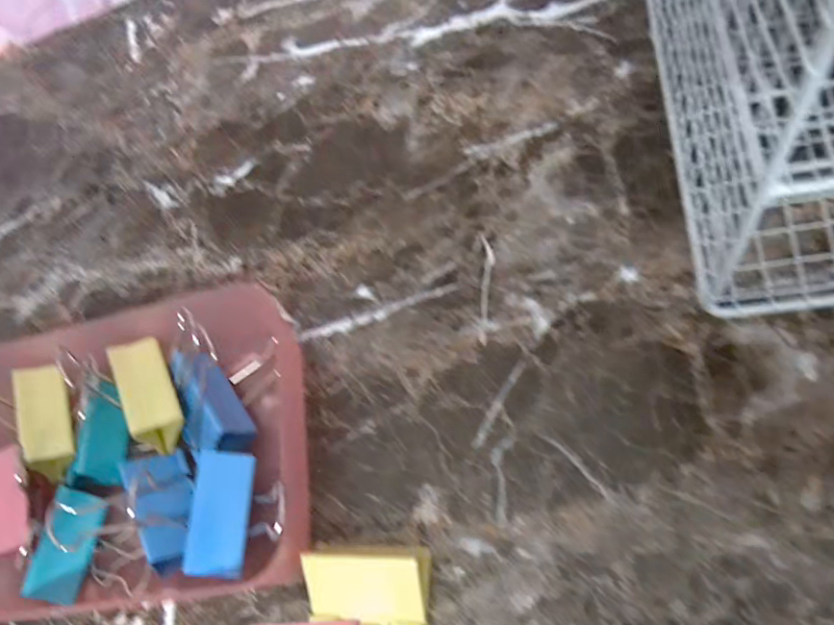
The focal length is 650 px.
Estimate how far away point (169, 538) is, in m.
0.300
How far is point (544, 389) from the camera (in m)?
0.287
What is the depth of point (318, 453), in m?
0.313
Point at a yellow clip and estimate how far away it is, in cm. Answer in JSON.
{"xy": [141, 376], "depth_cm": 32.3}
